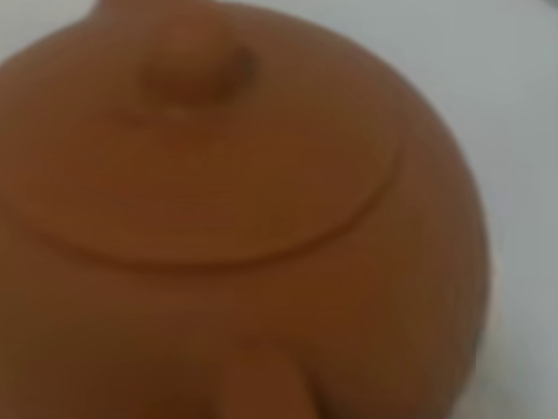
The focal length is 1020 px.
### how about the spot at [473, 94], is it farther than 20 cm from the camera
yes

